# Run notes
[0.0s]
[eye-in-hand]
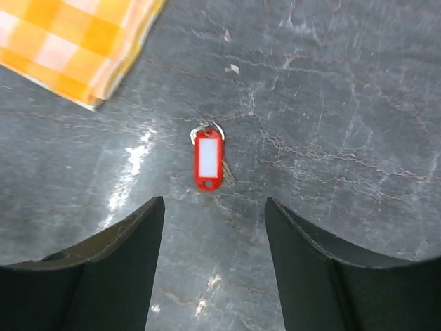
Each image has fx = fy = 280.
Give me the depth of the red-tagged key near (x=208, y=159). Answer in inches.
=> 8.3 inches
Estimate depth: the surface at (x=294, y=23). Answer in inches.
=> 8.2 inches
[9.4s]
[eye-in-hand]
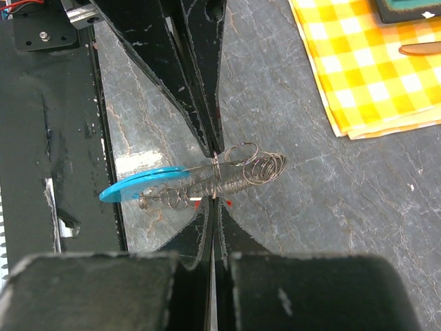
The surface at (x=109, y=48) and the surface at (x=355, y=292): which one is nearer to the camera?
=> the surface at (x=355, y=292)
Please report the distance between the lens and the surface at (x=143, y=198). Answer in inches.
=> 11.9 inches
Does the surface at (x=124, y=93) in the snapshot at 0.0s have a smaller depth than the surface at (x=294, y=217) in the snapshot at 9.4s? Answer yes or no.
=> yes
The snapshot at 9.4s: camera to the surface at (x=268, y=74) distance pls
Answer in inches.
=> 14.0 inches
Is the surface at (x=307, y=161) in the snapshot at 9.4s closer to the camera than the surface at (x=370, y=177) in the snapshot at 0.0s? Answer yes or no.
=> no
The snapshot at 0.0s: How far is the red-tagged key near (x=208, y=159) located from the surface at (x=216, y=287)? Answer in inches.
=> 4.0 inches
